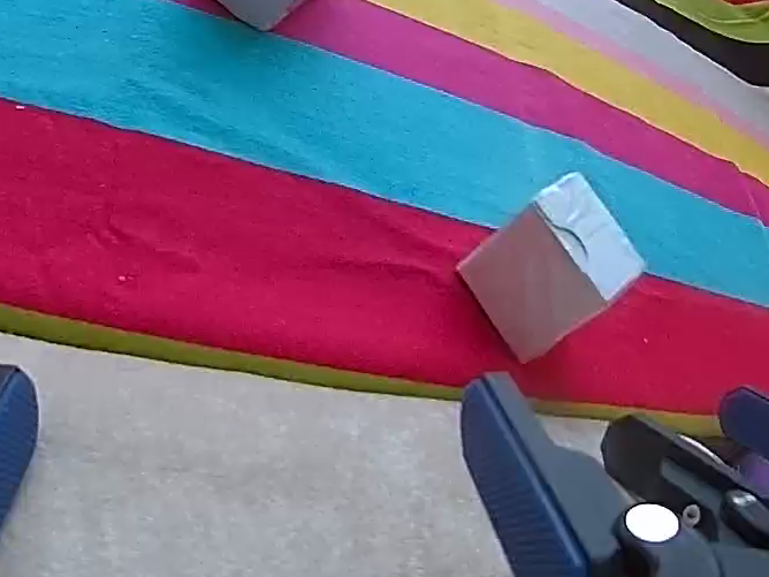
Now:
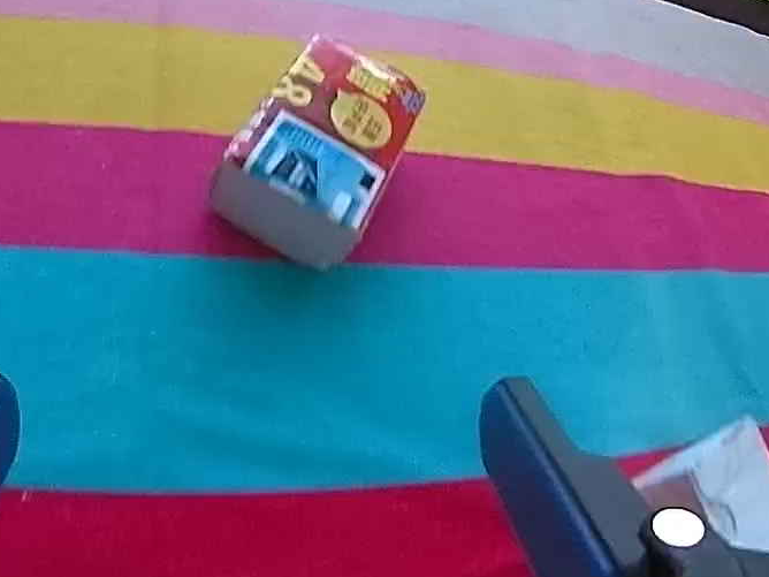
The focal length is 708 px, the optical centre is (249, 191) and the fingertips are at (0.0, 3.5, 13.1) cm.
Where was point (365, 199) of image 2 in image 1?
out of view
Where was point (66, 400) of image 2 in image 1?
[64, 57]
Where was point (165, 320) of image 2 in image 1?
[145, 29]
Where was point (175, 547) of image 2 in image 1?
[125, 166]
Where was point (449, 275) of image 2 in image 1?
[359, 66]
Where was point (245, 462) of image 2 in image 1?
[189, 126]
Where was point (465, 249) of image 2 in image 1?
[373, 55]
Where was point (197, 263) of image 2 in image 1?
[175, 6]
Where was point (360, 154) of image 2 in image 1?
out of view
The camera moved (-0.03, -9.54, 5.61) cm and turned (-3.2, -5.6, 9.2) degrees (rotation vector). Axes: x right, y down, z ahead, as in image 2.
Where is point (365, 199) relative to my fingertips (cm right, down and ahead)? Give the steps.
Same point in image 1: out of view, so can't triangulate
Depth ~ 17.6 cm
Right of the camera = (x - centre x) * depth / focal length = (365 - 249) * 17.6 / 708 = 2.9 cm
Down from the camera = (y - centre y) * depth / focal length = (199 - 191) * 17.6 / 708 = 0.2 cm
Offset = (right, down, depth) - fingertips = (2.9, 0.2, 17.6) - (0.0, 3.5, 13.1) = (2.9, -3.3, 4.5) cm
Between the fingers? no
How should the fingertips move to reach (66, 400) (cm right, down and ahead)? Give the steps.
Same point in image 1: (64, 57)
Lens distortion: small
With the camera's turn undone = (64, 57) rotated by (3.2, 5.6, -9.2) degrees = (113, 45)
Disparity in y = 45 - 400 = -355 px
Pixels from centre = 45 - 191 = -146 px
Depth = (focal length * move down - pixels from centre * move ahead) / disparity = (708 * (-9.54) - (-146) * 5.61) / (-355) = (-6754.32 - (-819.06)) / (-355) = -5935.26 / (-355) = 16.7 cm
Right of the camera ~ -4.6 cm
Down from the camera ~ 5.2 cm
Offset = (right, down, depth) - fingertips = (-4.6, 5.2, 16.7) - (0.0, 3.5, 13.1) = (-4.6, 1.7, 3.6) cm
Between the fingers? no
